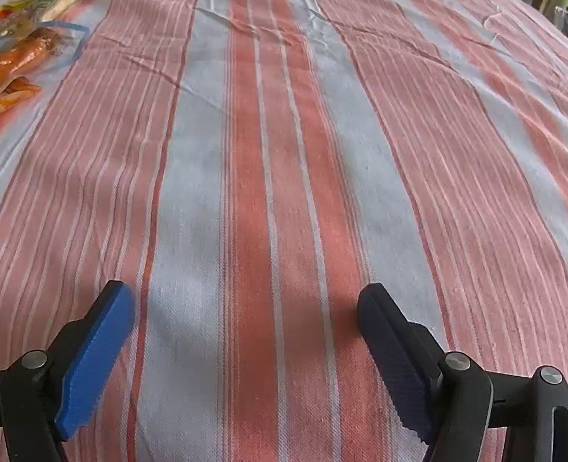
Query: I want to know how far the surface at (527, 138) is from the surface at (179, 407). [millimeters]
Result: 227
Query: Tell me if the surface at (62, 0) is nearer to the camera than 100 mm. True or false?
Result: false
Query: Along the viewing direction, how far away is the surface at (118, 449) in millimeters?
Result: 88
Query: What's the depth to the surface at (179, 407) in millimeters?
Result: 98
